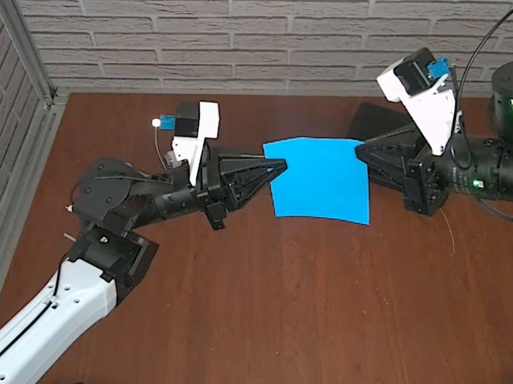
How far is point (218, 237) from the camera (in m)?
0.983
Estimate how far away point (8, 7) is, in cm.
104.7
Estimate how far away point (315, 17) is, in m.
1.106
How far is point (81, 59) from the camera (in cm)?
118.8
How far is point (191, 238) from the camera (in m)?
0.985
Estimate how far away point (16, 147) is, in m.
1.146
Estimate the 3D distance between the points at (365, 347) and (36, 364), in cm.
57.1
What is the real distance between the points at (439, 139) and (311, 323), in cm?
52.6
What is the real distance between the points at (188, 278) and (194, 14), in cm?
55.9
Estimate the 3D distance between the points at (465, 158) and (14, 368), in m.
0.445
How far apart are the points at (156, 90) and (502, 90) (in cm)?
99.3
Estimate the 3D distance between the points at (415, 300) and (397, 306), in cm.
3.9
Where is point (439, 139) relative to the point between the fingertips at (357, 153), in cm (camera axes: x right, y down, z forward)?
6.1, -1.5, -8.2
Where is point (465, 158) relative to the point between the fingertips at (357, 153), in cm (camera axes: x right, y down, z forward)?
7.6, 0.3, -10.6
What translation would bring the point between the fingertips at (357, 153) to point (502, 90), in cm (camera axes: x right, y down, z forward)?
7.7, -5.2, -17.0
